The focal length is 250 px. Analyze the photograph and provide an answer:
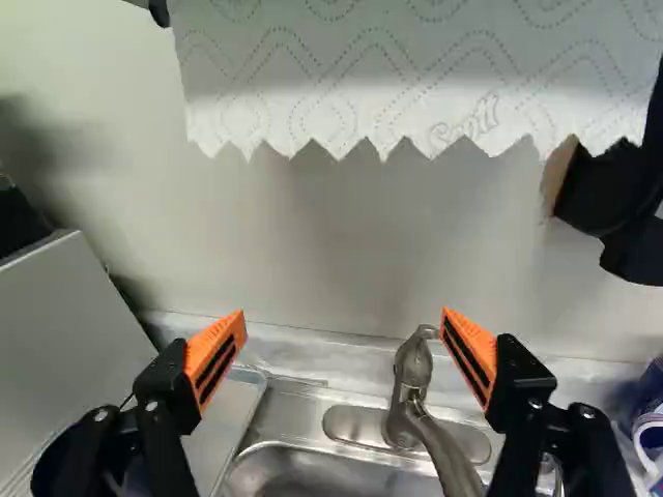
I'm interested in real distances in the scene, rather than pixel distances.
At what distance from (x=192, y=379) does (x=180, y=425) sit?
0.78 inches

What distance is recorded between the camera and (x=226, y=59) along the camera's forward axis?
0.378ft

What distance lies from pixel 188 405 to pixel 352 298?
319 millimetres

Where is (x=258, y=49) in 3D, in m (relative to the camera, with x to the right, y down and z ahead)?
(-0.038, -0.095, 0.111)

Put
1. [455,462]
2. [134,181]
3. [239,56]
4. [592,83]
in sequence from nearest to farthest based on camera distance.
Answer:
[592,83], [239,56], [455,462], [134,181]

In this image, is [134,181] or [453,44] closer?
[453,44]

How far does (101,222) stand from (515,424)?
611 millimetres

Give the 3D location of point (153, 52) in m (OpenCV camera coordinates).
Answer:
(-0.219, -0.241, 0.282)

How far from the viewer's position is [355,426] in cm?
41.3

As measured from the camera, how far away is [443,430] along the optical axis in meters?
0.25

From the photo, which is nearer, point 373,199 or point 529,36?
point 529,36

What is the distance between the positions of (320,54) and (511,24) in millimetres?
75

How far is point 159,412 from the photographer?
10.0 cm

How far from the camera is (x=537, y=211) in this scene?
0.30 metres

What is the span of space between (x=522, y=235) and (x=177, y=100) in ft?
1.53

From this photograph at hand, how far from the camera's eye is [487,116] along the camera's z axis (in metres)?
0.10

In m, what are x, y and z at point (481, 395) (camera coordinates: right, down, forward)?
(0.073, 0.072, 0.129)

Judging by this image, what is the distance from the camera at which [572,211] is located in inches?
10.52

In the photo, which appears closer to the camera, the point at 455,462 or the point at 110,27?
the point at 455,462

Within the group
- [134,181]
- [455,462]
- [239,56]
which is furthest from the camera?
[134,181]

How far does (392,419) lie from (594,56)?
1.396ft

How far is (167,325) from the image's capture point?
0.51 meters

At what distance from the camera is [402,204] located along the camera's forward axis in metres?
0.32
